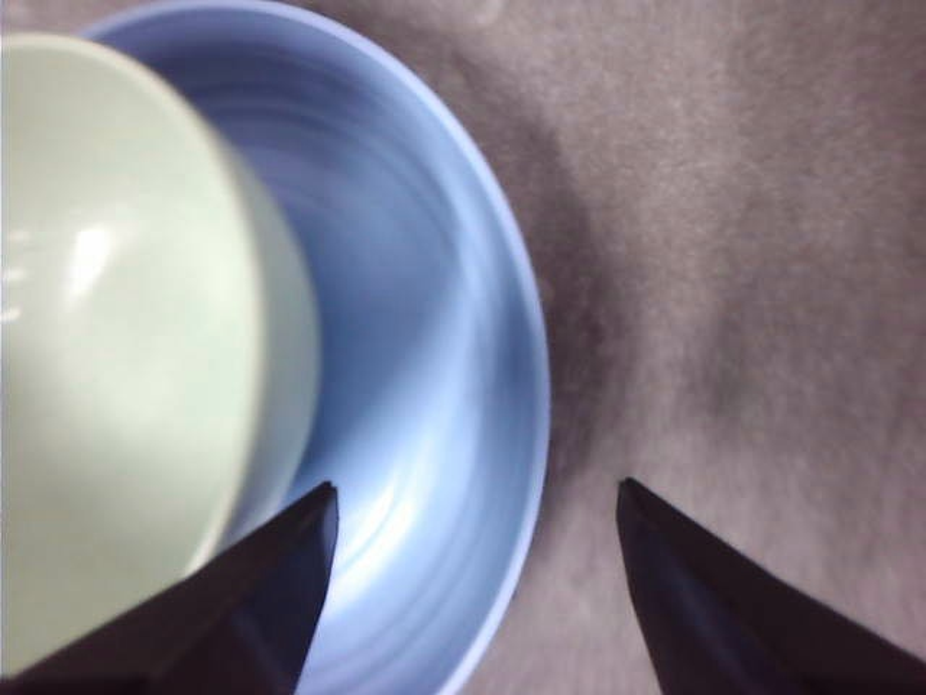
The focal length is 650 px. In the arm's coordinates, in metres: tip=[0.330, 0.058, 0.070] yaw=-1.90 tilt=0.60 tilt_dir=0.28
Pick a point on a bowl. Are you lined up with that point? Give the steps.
Bowl: pixel (102, 364)
Going straight down, the gripper lands at: (516, 490)
Error right in the image ≈ -0.129 m
Error up in the image ≈ 0.030 m
Image right, in the arm's axes = (cos(yaw), sin(yaw)) = (cos(-1.90), sin(-1.90)) = (-0.323, -0.946)
Image up, in the arm's axes = (-sin(yaw), cos(yaw)) = (0.946, -0.323)
Move = error right × image right + error up × image up = -0.129 × (-0.323, -0.946) + 0.030 × (0.946, -0.323) = (0.070, 0.112) m
New position = tip + move = (0.330, 0.058) + (0.070, 0.112) = (0.400, 0.170) m
Distance to move = √(0.070² + 0.112²) = 0.132 m
Lined up (within 0.02 m)? 0.132 ≥ 0.02, so no
